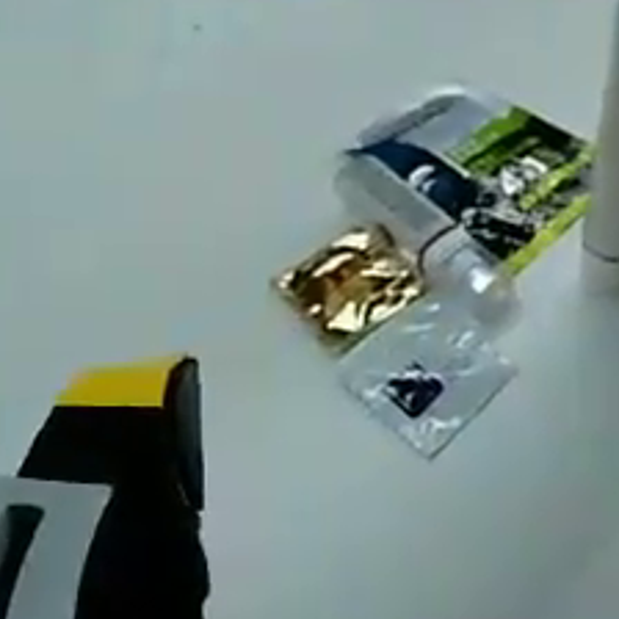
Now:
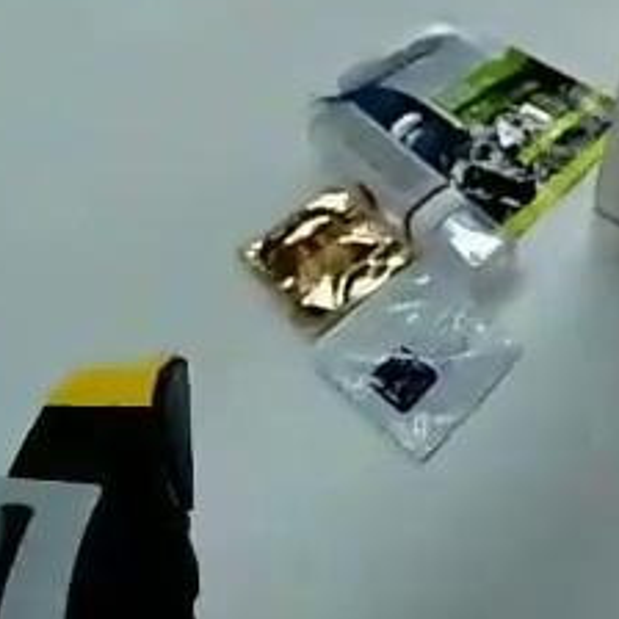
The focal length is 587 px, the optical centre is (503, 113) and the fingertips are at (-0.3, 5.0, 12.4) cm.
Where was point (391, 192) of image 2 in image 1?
[406, 231]
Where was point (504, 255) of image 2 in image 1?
[503, 287]
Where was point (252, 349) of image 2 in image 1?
[282, 364]
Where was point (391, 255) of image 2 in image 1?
[406, 286]
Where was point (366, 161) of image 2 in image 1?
[385, 206]
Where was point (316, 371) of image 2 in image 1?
[338, 383]
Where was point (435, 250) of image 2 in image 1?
[444, 282]
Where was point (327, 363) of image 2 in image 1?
[348, 376]
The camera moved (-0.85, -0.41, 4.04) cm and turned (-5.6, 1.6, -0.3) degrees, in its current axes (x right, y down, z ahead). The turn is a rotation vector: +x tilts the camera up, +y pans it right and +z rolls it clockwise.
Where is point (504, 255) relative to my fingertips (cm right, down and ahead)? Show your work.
Same point in image 1: (503, 287)
Lens distortion: too large to triangulate
Depth ≈ 25.3 cm
Right of the camera = (x − centre x) × depth ÷ focal length = (504 − 503) × 25.3 ÷ 587 = 0.0 cm
Down from the camera = (y − centre y) × depth ÷ focal length = (255 − 113) × 25.3 ÷ 587 = 6.1 cm
From the fingertips = (right, down, depth) − fingertips = (0.0, 6.1, 25.3) − (-0.3, 5.0, 12.4) = (0.3, 1.1, 12.9) cm
If I closed now, would that point be between the fingertips? no
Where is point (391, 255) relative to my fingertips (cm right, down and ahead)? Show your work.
Same point in image 1: (406, 286)
Lens distortion: too large to triangulate
Depth ≈ 26.3 cm
Right of the camera ≈ -5.2 cm
Down from the camera ≈ 6.6 cm
From the fingertips = (right, down, depth) − fingertips = (-5.2, 6.6, 26.3) − (-0.3, 5.0, 12.4) = (-4.9, 1.6, 13.9) cm
If I closed now, would that point be between the fingertips? no
